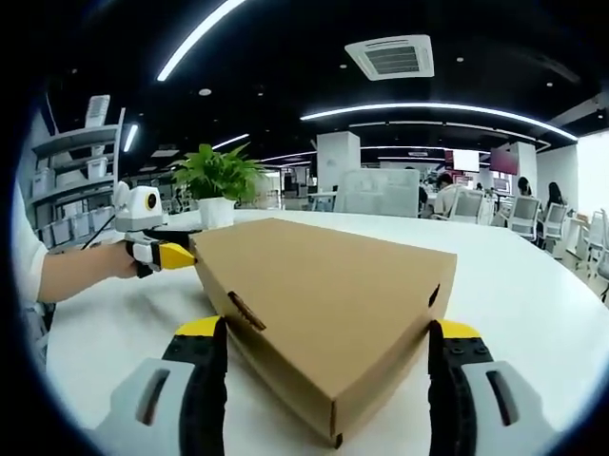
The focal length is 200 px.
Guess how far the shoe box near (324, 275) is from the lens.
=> Close to 124 millimetres.
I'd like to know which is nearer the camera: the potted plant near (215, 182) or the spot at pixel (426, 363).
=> The spot at pixel (426, 363) is closer.
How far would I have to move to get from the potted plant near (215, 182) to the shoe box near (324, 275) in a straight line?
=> Straight line: 633 millimetres.
